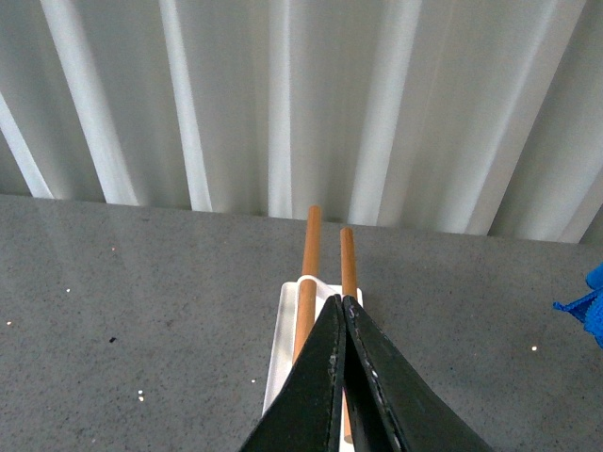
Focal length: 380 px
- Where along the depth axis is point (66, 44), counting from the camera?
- 502 mm
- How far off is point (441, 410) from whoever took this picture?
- 62 mm
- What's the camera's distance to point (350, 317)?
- 87 mm
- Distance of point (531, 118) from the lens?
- 526 mm
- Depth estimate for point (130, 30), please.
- 524 mm
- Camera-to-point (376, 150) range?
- 572 mm
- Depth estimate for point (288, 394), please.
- 65 mm
